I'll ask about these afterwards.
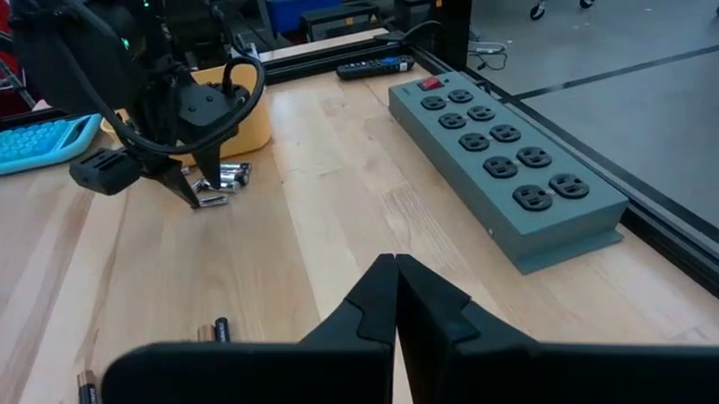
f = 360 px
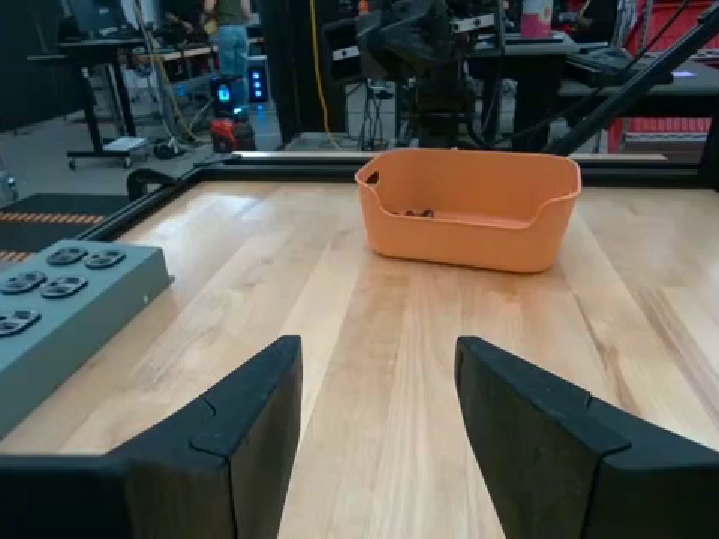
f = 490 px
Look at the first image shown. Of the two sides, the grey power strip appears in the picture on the right.
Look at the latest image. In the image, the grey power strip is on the left.
